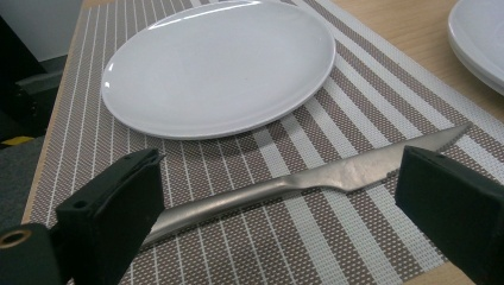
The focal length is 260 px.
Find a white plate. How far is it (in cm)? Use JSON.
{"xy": [219, 65], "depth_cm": 23.3}
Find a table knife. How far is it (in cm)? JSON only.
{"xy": [309, 181], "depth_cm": 15.2}
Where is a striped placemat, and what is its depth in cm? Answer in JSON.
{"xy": [370, 100], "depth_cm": 19.0}
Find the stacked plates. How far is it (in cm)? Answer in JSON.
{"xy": [479, 40], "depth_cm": 19.8}
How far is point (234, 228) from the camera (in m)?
0.14
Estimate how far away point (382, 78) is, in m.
0.20
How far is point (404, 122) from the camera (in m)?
0.17
